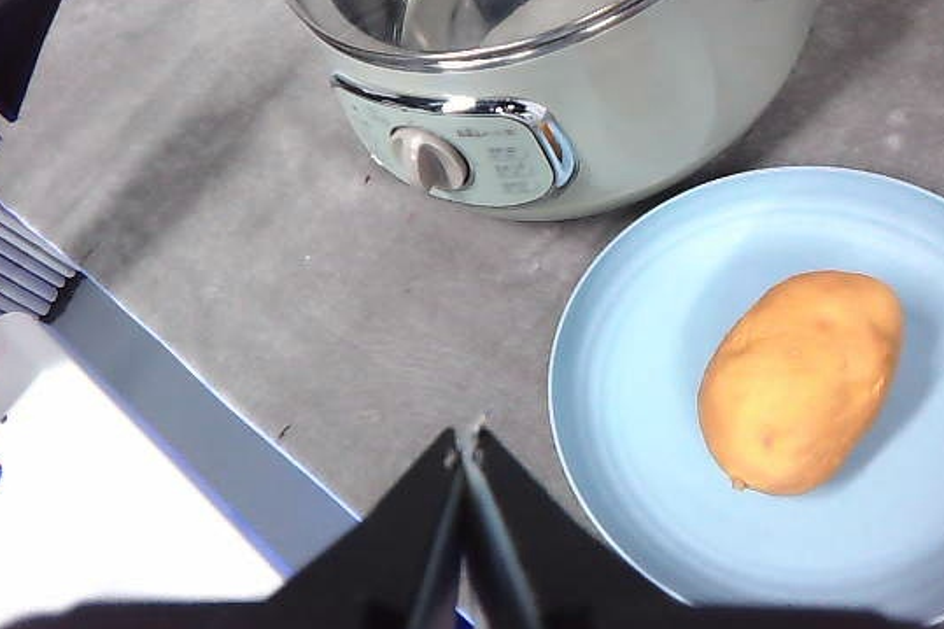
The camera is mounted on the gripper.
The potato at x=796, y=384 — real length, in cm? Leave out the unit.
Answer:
9.2
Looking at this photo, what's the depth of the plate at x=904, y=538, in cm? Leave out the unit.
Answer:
30.2
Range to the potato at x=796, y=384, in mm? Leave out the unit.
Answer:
285
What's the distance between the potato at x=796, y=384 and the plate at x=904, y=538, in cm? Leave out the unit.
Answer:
7.9
